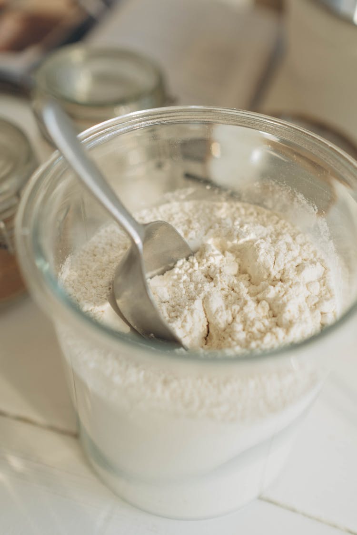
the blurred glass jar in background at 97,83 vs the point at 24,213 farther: The blurred glass jar in background at 97,83.
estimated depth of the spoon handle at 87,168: 255 millimeters.
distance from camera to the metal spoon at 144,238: 290 millimeters.
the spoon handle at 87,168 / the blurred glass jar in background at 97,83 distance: 221 millimeters.
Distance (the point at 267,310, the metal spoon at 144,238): 53 millimeters.
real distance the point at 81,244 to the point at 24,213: 50 millimeters.
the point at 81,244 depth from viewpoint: 314 millimeters.
